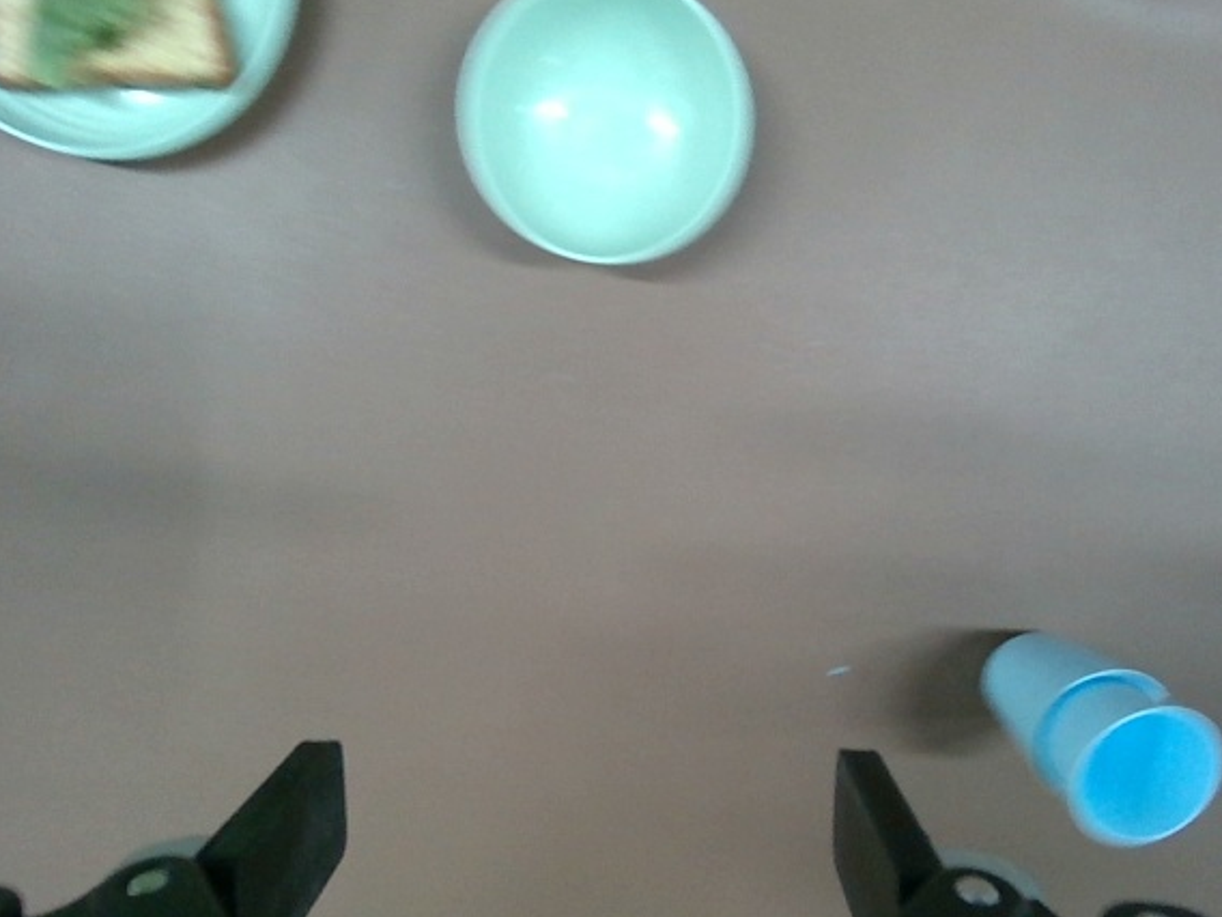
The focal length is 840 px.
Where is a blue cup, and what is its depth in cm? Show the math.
Location: (1137, 760)
Endpoints: (1037, 634), (1186, 826)
Span in pixels = √((1186 − 1037)² + (826 − 634)²) = 243 px
Physical span ≈ 12.8 cm
Distance from the camera = focal length × physical span ÷ span in pixels = 840 × 12.8 ÷ 243 = 44.2 cm
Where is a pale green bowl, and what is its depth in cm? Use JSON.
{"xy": [605, 115], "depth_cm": 43.6}
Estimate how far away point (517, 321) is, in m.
0.466
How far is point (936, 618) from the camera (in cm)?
51.6
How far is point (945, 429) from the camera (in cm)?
49.3
